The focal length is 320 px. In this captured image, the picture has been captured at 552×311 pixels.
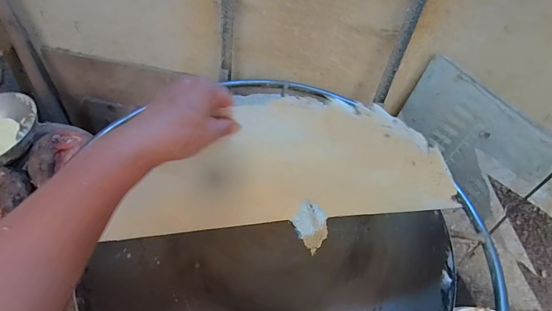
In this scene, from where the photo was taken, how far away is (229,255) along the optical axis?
519mm

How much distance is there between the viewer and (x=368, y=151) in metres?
0.408

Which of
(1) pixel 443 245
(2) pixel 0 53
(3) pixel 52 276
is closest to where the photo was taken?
(3) pixel 52 276

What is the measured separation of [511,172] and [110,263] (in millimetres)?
854

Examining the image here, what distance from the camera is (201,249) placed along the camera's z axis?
525mm

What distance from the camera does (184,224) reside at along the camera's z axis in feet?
1.758

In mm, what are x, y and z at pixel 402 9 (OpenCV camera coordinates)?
(306, -354, 783)

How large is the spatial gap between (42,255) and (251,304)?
0.322m

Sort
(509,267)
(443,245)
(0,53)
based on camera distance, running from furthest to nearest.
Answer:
(0,53)
(509,267)
(443,245)

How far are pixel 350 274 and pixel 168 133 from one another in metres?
0.399

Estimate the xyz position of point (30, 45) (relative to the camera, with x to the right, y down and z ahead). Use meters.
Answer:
(-0.768, -0.343, 1.009)

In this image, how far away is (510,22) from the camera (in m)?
0.775

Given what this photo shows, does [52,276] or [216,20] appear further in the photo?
[216,20]

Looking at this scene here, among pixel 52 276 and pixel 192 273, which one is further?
pixel 192 273

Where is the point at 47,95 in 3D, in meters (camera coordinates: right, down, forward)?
(-0.760, -0.200, 1.071)

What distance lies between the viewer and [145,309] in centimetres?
47.1

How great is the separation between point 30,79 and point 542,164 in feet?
4.621

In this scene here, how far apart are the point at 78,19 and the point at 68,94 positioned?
0.269 m

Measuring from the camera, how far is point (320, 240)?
550mm

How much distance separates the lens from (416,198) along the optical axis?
474 millimetres

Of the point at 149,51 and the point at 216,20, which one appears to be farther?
the point at 149,51

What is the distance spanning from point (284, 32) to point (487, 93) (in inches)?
20.37

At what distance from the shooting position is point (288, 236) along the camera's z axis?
1.818 feet
